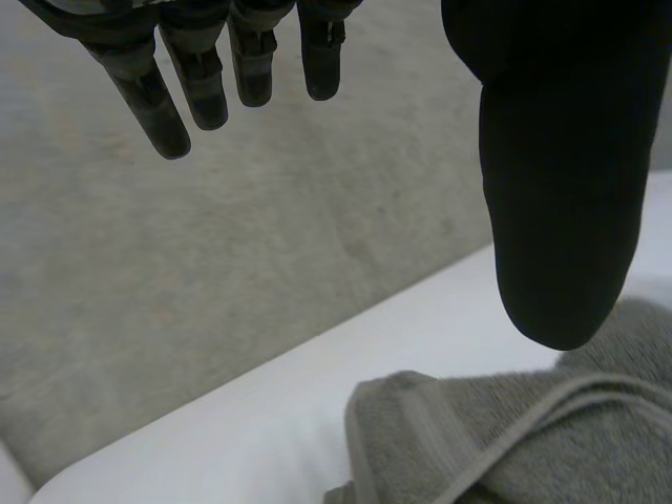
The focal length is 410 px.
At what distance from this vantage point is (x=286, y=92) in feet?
2.166

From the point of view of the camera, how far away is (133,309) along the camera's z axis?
62.4 cm

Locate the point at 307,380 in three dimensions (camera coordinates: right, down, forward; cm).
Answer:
(-4.2, 17.6, 58.0)

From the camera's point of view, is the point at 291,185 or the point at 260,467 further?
the point at 291,185

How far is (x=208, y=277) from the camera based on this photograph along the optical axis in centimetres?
65.2

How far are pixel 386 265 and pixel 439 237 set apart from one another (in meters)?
0.117

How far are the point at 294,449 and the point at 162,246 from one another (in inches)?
14.31

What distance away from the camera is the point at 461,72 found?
75.3cm

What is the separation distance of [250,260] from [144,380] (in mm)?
248

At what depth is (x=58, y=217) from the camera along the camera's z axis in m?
0.581

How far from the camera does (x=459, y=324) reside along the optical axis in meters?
0.556

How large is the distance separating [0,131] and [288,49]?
1.383 feet

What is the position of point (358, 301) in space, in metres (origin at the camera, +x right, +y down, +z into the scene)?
(0.038, 0.083, 0.735)

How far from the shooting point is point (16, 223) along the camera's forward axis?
56.7 cm

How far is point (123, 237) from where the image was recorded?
60.9 centimetres

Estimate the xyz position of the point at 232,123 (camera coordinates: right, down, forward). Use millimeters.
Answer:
(-163, -206, 640)

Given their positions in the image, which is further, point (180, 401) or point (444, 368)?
point (180, 401)

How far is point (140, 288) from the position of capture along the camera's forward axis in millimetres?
623

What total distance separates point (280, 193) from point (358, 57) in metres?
0.266

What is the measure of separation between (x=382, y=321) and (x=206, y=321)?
11.14 inches

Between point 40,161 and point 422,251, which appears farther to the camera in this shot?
point 422,251
